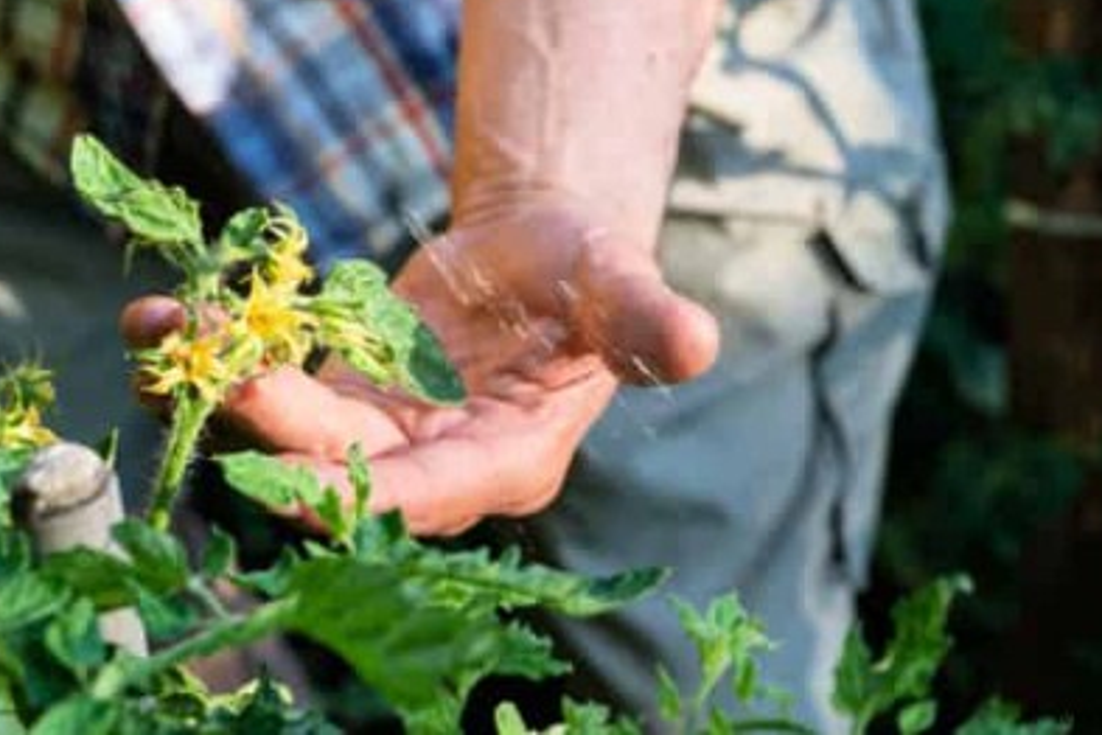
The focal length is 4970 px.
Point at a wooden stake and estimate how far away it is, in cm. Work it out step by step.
Position in the image: (77, 520)
Edges: (46, 447), (135, 655)
Span in the image = √((135 - 46)² + (655 - 447)²) = 226 px
Actual span ≈ 6.0 cm
Distance from the camera = focal length · actual span / span in the image = 4970 · 6.0 / 226 = 131.9 cm
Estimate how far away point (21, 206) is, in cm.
221.7
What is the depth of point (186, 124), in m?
2.08
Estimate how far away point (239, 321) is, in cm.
141.3
